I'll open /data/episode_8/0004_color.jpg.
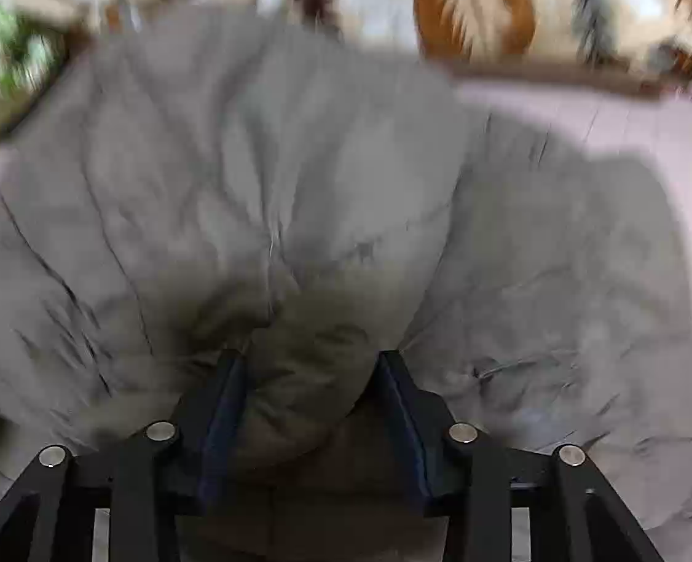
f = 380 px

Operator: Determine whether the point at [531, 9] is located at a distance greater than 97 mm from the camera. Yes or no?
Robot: yes
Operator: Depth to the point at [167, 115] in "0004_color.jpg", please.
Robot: 137 mm
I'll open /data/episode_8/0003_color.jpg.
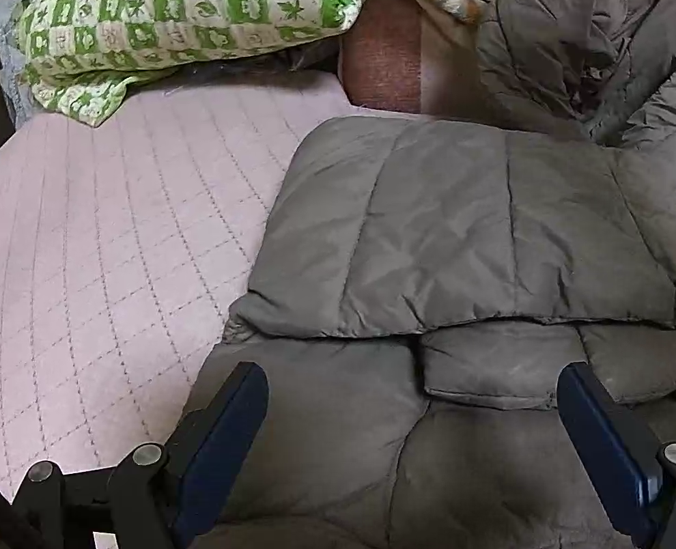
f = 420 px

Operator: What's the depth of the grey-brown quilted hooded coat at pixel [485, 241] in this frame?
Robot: 176 mm
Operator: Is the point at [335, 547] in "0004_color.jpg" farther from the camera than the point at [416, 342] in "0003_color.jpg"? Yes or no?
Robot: no
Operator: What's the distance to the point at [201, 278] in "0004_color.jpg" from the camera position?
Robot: 126 mm
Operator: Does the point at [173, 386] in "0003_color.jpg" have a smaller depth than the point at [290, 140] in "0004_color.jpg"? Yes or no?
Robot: no
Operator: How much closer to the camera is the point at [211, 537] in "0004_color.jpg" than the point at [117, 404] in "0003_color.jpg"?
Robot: 98 mm
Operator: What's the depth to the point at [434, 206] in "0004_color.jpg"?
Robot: 123 mm
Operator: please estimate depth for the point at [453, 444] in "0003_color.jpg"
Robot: 155 mm
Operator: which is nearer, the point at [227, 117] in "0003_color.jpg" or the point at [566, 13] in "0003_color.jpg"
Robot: the point at [566, 13] in "0003_color.jpg"
